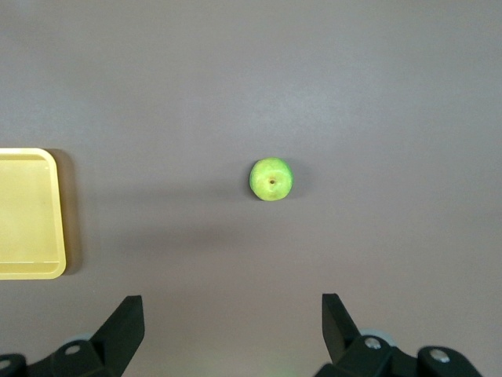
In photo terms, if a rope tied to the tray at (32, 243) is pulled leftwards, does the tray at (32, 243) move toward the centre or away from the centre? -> Away from the centre
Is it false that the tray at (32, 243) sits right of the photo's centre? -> Yes
